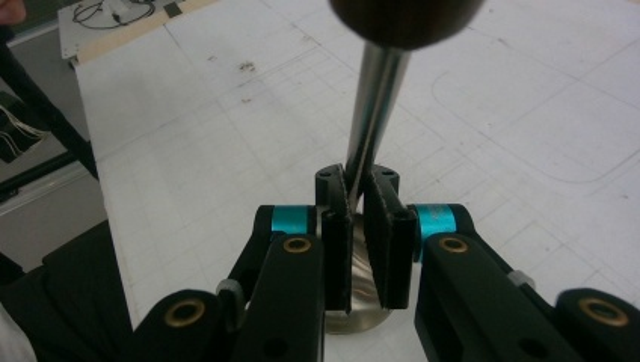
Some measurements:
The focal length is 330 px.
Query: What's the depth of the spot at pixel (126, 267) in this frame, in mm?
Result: 227 millimetres.
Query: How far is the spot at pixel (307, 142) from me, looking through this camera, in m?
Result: 0.269 metres.
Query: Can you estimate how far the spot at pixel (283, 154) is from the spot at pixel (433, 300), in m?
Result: 0.212 metres.
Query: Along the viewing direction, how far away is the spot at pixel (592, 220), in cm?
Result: 19.6 centimetres.
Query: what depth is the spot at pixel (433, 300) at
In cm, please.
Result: 6.6 centimetres.
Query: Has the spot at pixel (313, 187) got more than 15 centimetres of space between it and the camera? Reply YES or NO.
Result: YES.
